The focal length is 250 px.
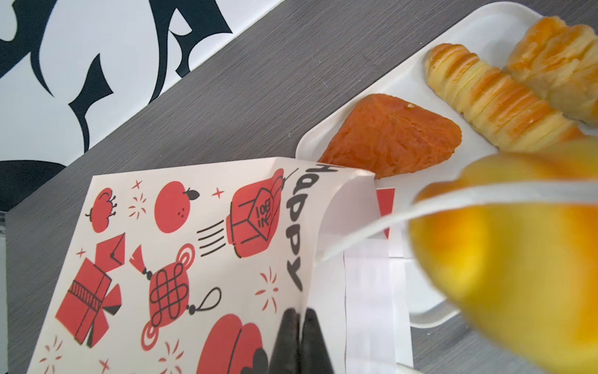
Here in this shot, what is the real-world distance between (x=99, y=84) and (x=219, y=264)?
16.22 inches

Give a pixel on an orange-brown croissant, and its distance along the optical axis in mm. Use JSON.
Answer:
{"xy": [389, 138], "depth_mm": 233}

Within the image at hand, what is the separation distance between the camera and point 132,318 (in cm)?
16.3

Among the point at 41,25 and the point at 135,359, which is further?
the point at 41,25

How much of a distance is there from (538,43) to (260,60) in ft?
1.068

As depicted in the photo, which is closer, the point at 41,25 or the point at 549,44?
the point at 549,44

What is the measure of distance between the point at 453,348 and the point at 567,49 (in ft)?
0.867

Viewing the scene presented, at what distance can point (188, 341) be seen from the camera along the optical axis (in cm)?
13.6

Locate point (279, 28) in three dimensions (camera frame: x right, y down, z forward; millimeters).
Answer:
(-31, -237, 389)

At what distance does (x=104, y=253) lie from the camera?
0.195 meters

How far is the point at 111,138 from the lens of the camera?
0.410 metres

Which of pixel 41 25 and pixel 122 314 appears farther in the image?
pixel 41 25

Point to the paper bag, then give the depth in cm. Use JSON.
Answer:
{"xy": [165, 279], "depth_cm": 16.3}

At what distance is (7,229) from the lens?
405 millimetres

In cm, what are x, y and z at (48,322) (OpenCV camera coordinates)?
(-19.9, 10.0, 19.4)

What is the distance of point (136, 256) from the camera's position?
182 millimetres

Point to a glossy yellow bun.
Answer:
(527, 279)

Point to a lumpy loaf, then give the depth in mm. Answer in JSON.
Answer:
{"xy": [576, 70], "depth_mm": 214}

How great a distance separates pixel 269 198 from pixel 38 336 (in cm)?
41.6

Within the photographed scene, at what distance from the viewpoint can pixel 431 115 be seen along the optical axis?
9.96 inches

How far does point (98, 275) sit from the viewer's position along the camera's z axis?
7.49 inches
